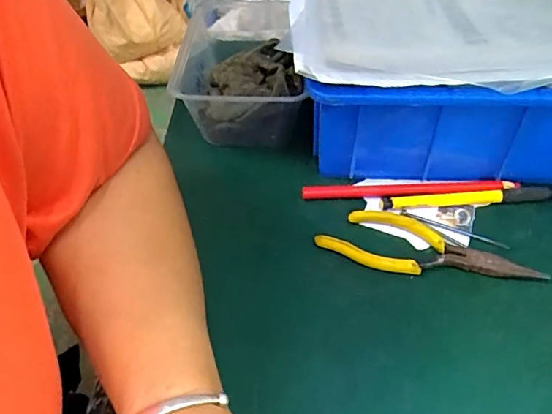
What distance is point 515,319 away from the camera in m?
0.294

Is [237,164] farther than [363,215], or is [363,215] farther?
[237,164]

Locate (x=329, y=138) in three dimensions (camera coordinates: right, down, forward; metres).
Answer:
(0.041, -0.052, 0.364)

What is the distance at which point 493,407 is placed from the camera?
10.29 inches

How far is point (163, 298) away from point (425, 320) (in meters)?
0.159

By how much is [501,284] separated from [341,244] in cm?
10.5

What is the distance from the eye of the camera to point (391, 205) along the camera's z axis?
35.3cm

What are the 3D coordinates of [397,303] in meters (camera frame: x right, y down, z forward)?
(0.075, 0.060, 0.299)

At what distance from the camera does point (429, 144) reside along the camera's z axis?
34.7 centimetres

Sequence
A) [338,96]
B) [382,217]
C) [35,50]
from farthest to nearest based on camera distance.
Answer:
1. [382,217]
2. [338,96]
3. [35,50]

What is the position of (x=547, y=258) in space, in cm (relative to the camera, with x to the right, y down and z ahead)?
(18.4, 3.5, 32.6)

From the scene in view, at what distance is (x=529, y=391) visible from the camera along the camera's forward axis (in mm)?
266

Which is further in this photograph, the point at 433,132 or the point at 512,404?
the point at 433,132

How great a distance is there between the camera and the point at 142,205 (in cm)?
26.7

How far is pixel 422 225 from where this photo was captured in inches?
13.14

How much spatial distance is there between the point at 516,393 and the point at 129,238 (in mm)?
226

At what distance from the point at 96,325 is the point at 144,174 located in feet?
0.298

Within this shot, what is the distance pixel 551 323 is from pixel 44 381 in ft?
0.915

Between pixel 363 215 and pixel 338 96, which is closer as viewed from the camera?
pixel 338 96

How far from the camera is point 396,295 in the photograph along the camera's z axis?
304mm

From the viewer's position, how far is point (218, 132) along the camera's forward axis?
15.80 inches

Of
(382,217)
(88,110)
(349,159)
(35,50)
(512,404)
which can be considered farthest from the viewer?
(349,159)

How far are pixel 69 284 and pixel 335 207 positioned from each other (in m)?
0.190
